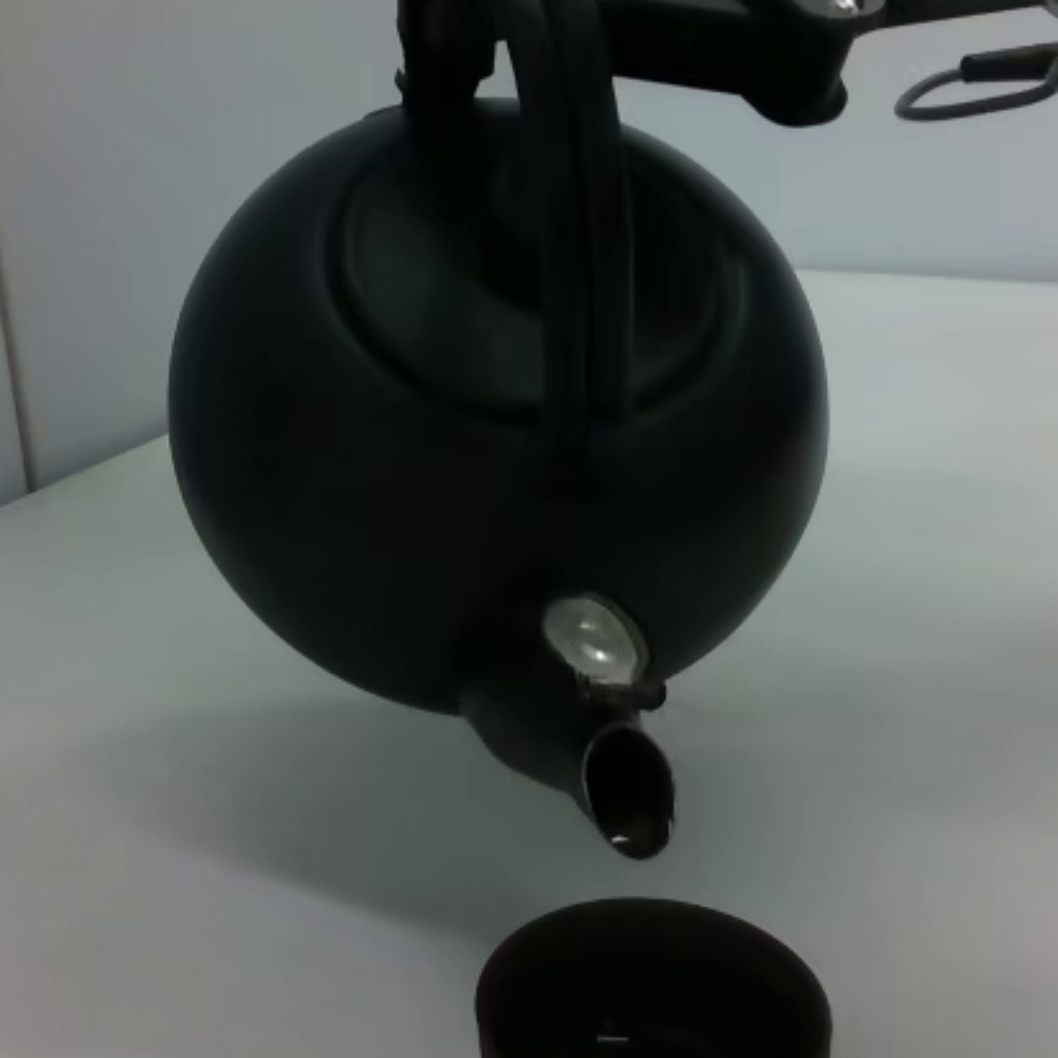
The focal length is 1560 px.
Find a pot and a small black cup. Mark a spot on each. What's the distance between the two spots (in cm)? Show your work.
Pot: pixel (503, 441), depth ≈ 23.4 cm
Small black cup: pixel (654, 1018), depth ≈ 24.0 cm
Difference in the image plane ≈ 9.1 cm
Depth difference = 24.0 - 23.4 = 0.6 cm
Total distance = √(difference in the image plane² + depth difference²) = √(9.1² + 0.6²) = 9.1 cm
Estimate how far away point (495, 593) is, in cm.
23.7
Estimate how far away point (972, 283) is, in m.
0.724
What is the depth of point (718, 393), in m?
0.240
